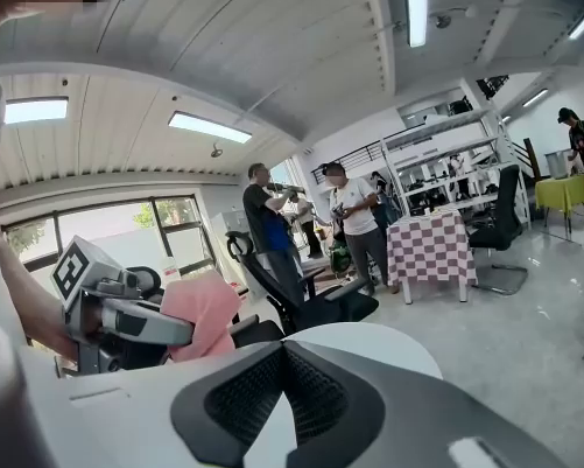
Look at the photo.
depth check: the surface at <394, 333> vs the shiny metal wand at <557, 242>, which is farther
Shiny metal wand not found.

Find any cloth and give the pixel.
<202, 307>

